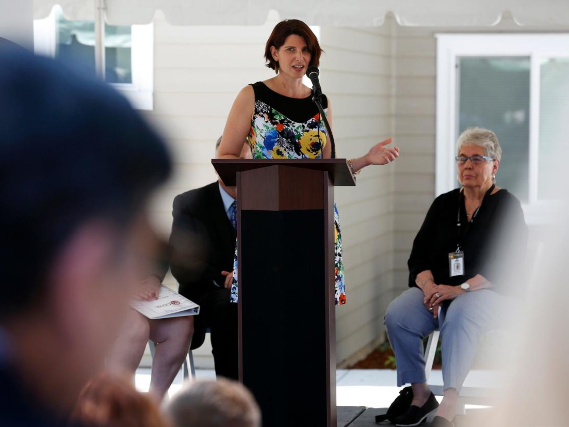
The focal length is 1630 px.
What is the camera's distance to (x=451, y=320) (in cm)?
815

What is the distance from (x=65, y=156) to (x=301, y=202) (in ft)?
14.2

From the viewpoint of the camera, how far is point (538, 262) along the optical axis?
8.69 metres

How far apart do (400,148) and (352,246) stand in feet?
5.81

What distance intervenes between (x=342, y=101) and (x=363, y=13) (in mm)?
4378

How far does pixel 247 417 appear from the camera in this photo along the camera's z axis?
63.8 inches

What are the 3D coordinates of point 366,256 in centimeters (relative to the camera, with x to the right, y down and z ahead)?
(69, 36, 1369)

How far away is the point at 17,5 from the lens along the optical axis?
812 cm

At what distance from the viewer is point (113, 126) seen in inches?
39.9

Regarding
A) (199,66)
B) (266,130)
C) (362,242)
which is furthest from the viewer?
(362,242)

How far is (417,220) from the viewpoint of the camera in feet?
48.6

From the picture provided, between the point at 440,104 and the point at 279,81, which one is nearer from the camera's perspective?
the point at 279,81

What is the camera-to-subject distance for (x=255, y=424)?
5.42 ft

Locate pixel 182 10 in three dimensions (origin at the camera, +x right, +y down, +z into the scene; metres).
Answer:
(-0.53, -1.06, 8.50)

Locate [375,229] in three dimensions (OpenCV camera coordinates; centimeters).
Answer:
(79, 14, 1412)

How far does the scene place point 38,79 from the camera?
100 cm

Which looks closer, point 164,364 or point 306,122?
point 306,122

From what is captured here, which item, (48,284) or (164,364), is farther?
(164,364)

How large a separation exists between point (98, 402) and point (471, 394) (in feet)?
24.3

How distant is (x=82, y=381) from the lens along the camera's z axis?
114 cm

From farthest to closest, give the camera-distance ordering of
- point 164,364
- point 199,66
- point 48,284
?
point 199,66 → point 164,364 → point 48,284

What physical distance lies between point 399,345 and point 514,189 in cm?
614

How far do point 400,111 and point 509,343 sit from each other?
22.8 feet
